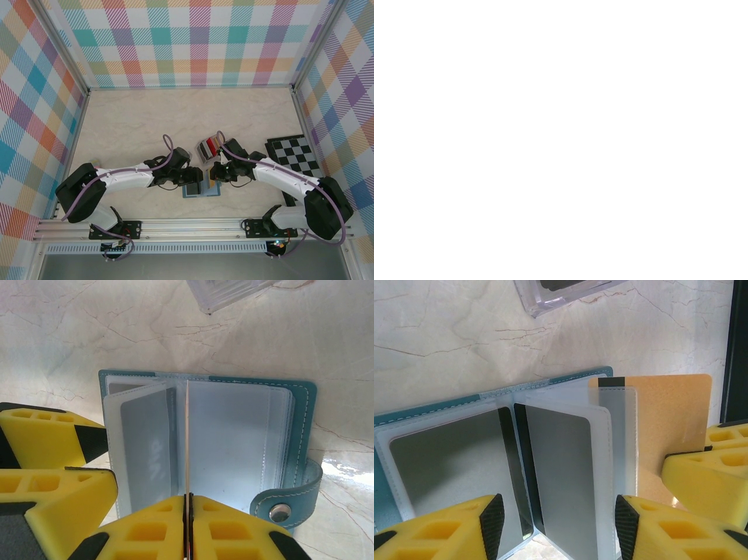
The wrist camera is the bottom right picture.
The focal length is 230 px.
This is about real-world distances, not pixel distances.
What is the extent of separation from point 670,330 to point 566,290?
131 millimetres

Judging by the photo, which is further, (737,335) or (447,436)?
(737,335)

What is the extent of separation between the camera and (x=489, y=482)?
118mm

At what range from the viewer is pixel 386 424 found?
89mm

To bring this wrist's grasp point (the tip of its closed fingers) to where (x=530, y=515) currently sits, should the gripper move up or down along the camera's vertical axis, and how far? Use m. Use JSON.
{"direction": "down", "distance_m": 0.024}

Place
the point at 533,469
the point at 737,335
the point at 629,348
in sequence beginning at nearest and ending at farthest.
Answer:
the point at 533,469
the point at 629,348
the point at 737,335

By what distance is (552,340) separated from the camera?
0.138m

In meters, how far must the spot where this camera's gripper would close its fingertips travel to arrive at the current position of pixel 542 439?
0.032

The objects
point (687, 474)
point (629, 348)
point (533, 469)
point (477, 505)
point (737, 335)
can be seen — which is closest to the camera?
point (477, 505)

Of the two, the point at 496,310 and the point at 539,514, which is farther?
the point at 539,514

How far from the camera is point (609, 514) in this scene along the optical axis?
93 mm

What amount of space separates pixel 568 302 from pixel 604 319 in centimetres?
3.5

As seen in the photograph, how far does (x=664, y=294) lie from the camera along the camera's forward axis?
20.0 centimetres

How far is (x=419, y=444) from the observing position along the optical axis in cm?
9.5

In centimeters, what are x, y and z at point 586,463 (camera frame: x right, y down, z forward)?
(1.2, 1.7, 9.0)

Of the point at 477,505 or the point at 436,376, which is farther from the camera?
the point at 436,376

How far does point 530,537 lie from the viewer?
145mm

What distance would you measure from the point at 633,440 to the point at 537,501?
67mm

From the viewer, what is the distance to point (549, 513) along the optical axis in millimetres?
125

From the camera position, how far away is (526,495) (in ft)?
0.446

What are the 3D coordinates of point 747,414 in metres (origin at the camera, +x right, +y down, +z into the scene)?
(0.277, -0.009, 0.331)

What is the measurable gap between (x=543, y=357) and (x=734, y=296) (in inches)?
12.16

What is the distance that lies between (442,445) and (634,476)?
0.288 feet

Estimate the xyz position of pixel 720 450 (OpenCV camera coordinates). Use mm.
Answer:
(73, 13, 101)

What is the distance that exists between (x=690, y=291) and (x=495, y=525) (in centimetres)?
27.0

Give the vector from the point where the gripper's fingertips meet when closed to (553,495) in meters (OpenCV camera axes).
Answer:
(-0.003, 0.003, 0.023)

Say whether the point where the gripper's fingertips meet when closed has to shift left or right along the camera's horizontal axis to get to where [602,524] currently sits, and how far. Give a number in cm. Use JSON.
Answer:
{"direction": "right", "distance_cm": 1.8}
